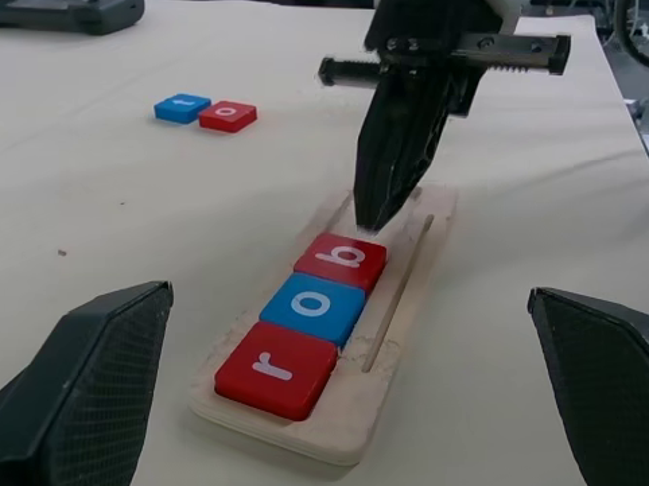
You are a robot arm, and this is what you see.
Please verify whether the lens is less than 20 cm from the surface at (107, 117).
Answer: No
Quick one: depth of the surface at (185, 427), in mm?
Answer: 179 mm
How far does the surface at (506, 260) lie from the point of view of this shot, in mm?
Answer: 258 mm
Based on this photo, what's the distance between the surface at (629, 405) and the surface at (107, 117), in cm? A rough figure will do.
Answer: 42 cm
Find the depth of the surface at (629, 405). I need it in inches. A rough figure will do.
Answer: 3 in
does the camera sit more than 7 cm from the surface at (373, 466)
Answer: Yes
